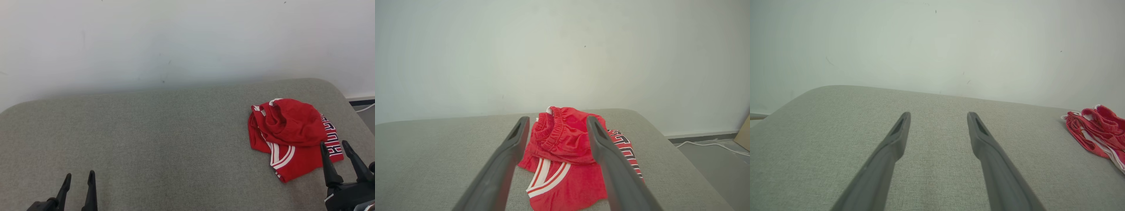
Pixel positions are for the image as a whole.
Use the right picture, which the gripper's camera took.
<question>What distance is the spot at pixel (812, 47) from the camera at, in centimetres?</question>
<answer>51.8 cm or so.</answer>
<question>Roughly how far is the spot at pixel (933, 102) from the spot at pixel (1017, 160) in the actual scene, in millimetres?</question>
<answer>It comes to 235 mm.</answer>
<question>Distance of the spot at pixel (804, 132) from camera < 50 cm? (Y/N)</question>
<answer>Y.</answer>
